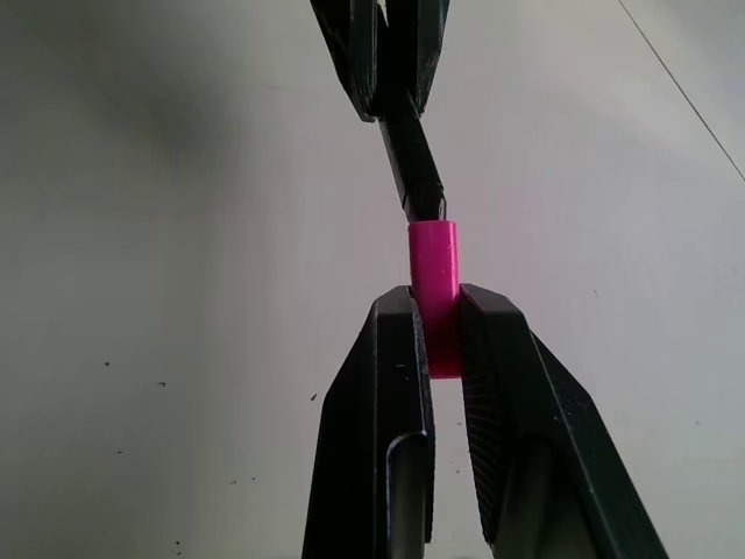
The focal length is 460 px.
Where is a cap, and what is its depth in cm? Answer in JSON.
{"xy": [433, 280], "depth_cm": 9.2}
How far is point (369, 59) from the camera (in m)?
0.105
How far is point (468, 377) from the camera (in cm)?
8.4
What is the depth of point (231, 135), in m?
0.205
